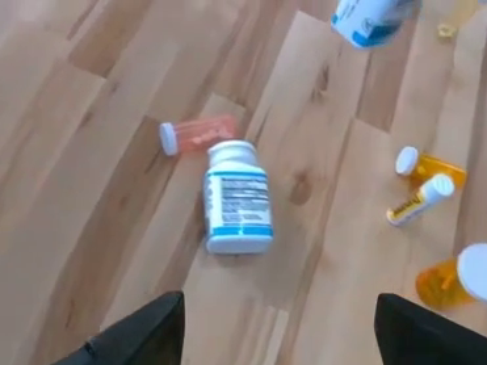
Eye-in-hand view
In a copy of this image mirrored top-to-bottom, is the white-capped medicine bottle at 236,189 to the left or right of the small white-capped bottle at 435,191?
Left.
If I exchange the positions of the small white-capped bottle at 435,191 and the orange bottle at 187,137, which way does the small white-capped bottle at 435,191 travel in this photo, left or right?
Left.
